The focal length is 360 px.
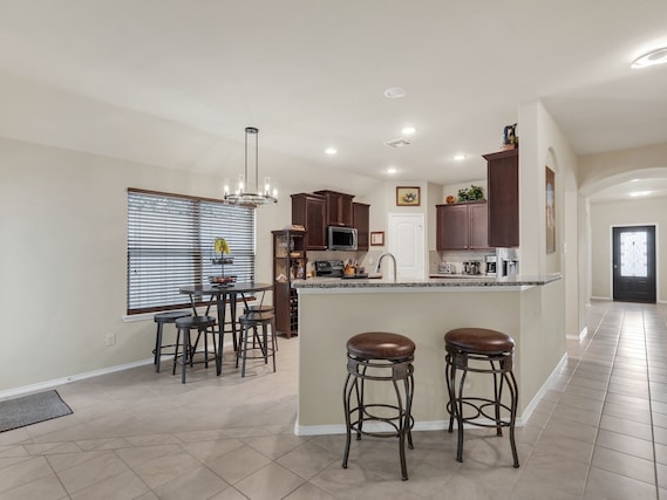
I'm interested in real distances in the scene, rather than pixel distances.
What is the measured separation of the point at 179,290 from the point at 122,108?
1.93 m

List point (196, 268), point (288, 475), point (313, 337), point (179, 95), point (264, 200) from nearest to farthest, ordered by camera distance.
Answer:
point (288, 475)
point (313, 337)
point (179, 95)
point (264, 200)
point (196, 268)

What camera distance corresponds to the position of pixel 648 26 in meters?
2.24

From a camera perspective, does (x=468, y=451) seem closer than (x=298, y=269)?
Yes

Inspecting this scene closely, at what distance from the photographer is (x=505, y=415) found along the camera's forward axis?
2687 mm

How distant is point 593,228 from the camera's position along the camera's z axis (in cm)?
971

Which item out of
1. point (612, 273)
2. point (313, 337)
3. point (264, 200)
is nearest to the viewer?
point (313, 337)

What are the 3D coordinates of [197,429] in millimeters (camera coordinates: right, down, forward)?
(-1001, 1321, 2702)

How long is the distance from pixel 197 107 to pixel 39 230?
1.96 meters

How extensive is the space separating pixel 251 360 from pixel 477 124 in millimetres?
3786

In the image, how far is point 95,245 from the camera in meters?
3.98

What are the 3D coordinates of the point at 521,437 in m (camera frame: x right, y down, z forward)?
(1.30, 1.30, 2.50)

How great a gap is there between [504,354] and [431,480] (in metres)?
0.85

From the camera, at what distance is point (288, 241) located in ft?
18.1

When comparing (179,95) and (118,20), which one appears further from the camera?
(179,95)

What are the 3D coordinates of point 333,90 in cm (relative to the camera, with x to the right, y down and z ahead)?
(0, -138, 315)

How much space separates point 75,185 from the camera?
384 cm

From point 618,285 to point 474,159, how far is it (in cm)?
703

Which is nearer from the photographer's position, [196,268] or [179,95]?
[179,95]

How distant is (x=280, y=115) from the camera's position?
3702 millimetres

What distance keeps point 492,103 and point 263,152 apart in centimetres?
289

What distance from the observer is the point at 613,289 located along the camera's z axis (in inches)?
374

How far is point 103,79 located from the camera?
2935 millimetres
